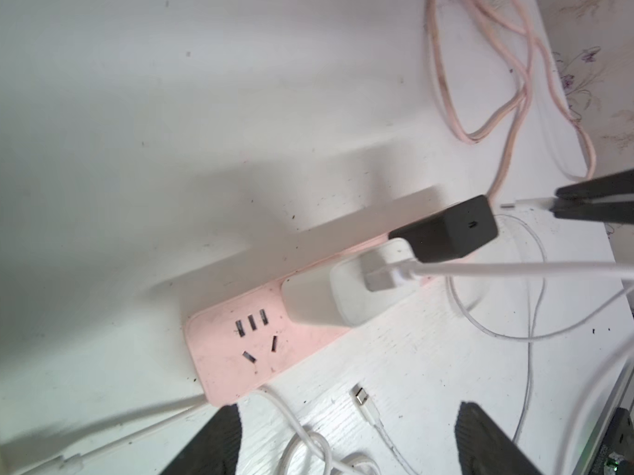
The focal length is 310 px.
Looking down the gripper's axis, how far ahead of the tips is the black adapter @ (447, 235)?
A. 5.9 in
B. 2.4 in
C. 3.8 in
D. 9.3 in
C
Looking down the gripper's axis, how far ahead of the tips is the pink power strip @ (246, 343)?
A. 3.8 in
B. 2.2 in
B
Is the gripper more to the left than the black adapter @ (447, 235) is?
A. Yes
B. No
A
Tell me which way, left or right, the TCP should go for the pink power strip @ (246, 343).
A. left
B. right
A
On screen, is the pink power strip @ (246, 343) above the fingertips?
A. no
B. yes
B
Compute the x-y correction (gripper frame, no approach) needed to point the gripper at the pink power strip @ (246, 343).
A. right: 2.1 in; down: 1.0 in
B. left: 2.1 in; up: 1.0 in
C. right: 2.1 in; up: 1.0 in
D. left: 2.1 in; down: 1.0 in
D
